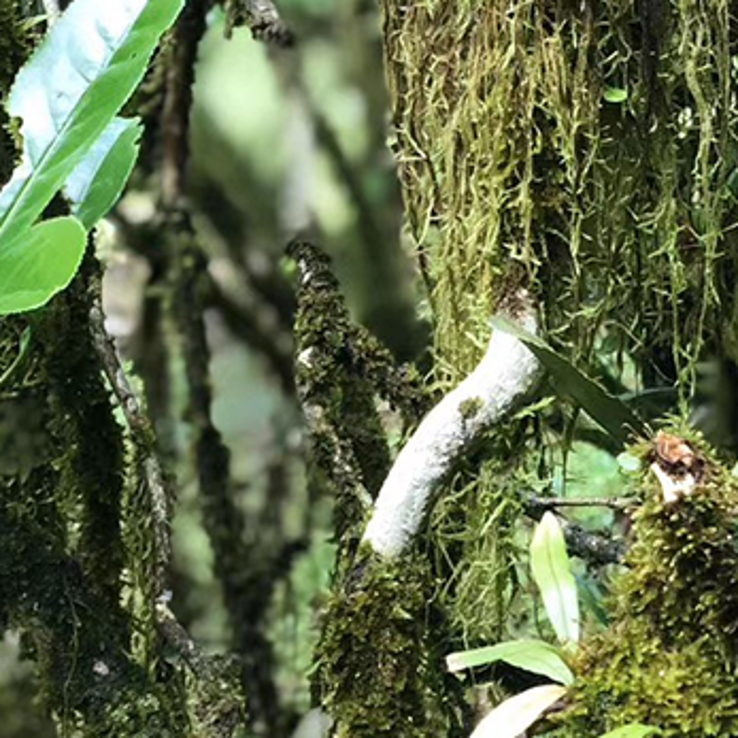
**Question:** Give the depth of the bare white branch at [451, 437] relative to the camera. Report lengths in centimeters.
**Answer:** 78.8 centimeters

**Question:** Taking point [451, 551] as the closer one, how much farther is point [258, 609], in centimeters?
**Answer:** 23.9 centimeters

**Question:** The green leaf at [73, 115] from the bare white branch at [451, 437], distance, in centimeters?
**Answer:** 13.1 centimeters

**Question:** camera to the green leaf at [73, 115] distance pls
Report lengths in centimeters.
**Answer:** 78.9 centimeters

